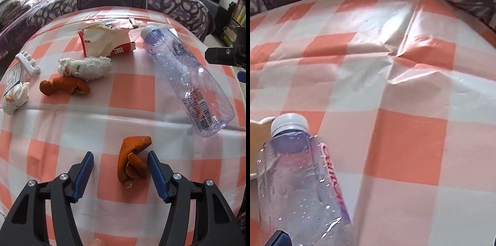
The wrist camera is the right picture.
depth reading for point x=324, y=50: 272mm
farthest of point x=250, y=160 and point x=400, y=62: point x=400, y=62
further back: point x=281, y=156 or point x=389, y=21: point x=389, y=21
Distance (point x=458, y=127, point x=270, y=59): 244mm
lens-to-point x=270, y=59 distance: 298mm
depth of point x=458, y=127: 185mm
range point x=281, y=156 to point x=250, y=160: 47mm
